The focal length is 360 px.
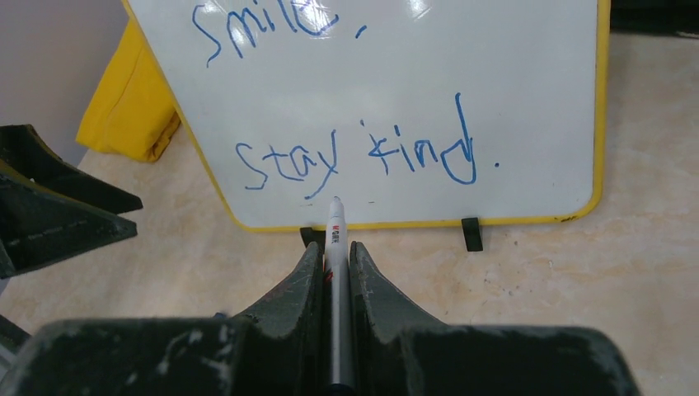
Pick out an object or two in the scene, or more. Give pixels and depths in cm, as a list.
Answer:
- white marker (335, 236): 14.8 cm

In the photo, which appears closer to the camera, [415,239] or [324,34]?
[324,34]

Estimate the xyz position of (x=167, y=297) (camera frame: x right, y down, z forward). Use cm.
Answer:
(-22.6, 12.0, 43.9)

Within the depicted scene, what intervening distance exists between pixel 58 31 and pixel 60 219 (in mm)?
610

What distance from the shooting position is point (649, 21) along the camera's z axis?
1.061 feet

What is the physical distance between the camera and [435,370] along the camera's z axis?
31 millimetres

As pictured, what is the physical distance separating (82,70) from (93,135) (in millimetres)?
168

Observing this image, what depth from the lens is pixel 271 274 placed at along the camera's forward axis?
15.40 inches

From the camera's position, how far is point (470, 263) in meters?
0.31

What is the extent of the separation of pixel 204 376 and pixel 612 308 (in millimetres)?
314

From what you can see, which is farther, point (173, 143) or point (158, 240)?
point (173, 143)

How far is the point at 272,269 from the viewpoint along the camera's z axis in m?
0.39

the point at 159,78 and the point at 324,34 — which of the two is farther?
the point at 159,78

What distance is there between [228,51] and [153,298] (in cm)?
32.6

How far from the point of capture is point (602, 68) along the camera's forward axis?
21.1 cm

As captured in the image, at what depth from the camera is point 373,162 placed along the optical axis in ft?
0.99

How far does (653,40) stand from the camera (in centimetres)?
32.6

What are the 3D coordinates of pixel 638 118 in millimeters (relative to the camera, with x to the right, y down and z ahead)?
(249, -71, 304)
